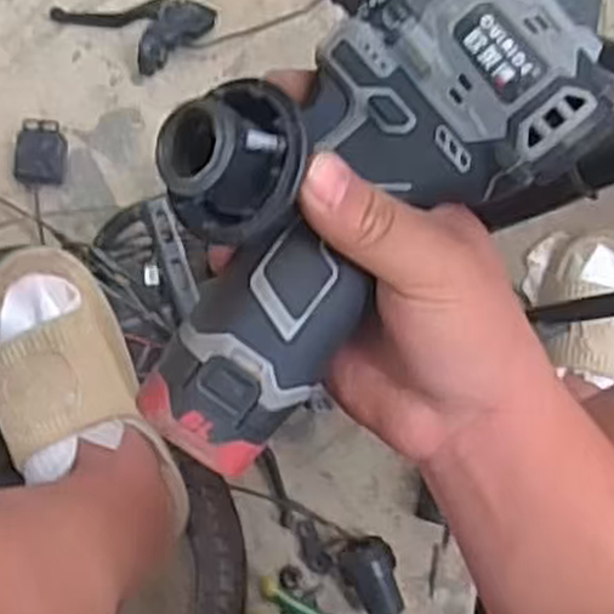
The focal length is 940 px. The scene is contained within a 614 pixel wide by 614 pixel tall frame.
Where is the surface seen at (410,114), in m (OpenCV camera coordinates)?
(0.035, -0.066, 0.330)

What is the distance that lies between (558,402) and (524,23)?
0.13m

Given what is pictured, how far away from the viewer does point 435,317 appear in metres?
0.33

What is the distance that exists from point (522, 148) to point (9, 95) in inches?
29.34

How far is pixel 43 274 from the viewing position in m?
0.74

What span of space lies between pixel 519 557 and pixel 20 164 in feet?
2.31

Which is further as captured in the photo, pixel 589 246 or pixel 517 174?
pixel 589 246

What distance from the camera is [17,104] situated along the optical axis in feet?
3.09

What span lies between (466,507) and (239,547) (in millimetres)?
532

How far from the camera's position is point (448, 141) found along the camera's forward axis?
33.1cm

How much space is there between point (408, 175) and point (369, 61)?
1.66 inches

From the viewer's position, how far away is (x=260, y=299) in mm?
327

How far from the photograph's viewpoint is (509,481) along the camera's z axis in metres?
0.34

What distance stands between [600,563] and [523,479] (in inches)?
1.42

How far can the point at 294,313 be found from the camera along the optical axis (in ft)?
1.08

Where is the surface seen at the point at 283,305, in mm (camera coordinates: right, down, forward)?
(-9, -1, 329)

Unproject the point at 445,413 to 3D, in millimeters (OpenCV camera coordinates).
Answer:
(49, 39, 347)

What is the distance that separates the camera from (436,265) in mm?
319

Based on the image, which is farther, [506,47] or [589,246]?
[589,246]

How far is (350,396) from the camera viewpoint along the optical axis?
365mm
